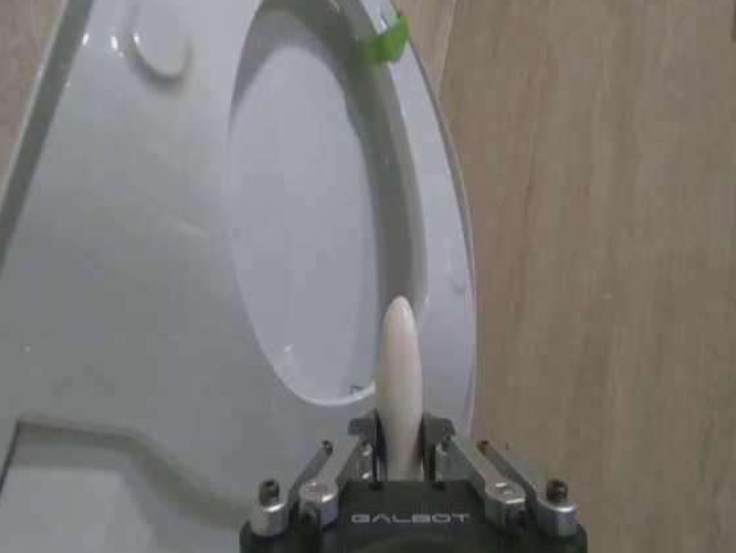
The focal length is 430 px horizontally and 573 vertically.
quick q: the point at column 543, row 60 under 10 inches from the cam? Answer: no
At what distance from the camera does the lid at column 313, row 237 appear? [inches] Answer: 16.1 inches
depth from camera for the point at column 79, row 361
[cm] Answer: 22.1 centimetres
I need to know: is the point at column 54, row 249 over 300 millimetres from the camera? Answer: no
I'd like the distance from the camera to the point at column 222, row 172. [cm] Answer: 26.1 centimetres
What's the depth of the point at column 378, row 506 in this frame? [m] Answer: 0.126 metres
